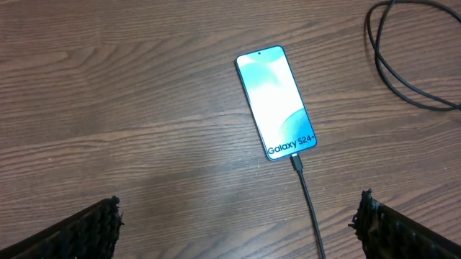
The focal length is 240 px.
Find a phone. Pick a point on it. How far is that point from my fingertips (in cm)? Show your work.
Where the fingertips would meet: pixel (228, 212), depth ~ 9.5 cm
Phone: pixel (279, 111), depth ~ 33.0 cm
Forward = object depth - fingertip depth = 33.0 - 9.5 = 23.5 cm
Right of the fingertips ~ 6.9 cm
Down from the fingertips ~ -6.0 cm
Total distance = sqrt(forward**2 + right**2 + down**2) = sqrt(23.5**2 + 6.9**2 + (-6.0)**2) = 25.2 cm
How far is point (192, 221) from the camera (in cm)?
30.5
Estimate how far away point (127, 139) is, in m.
0.313
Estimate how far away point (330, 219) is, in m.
0.323
